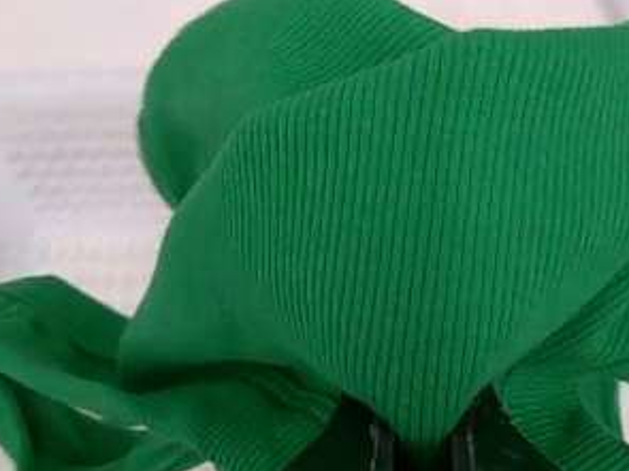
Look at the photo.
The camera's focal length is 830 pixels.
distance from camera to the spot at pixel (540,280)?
Around 4.3 in.

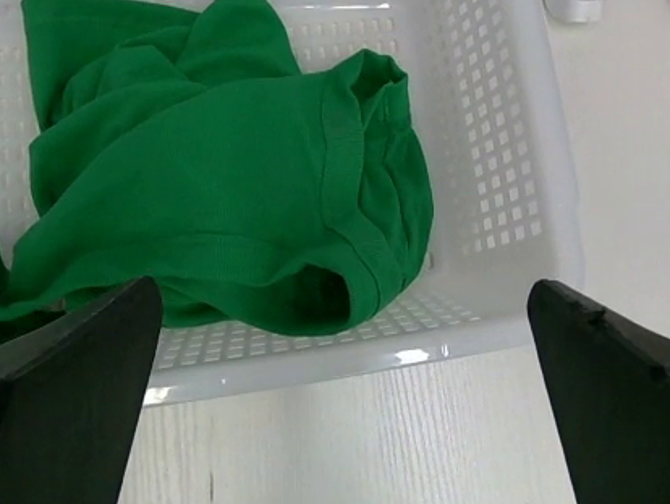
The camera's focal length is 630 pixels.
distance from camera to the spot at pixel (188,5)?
Around 15.5 in.

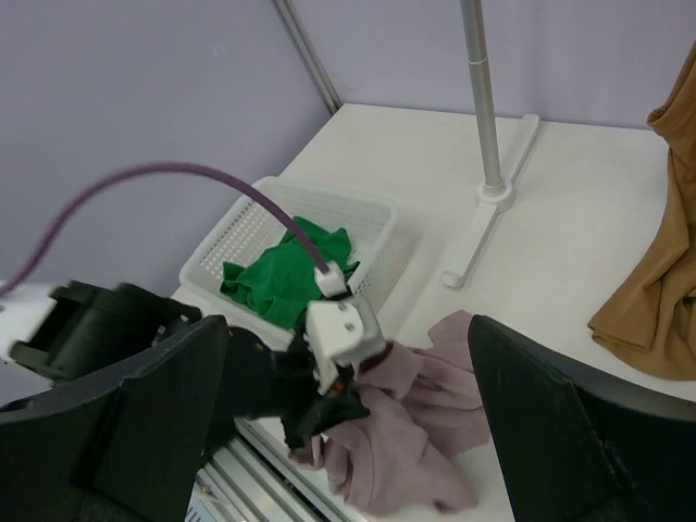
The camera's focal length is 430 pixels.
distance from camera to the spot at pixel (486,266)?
Around 25.1 in.

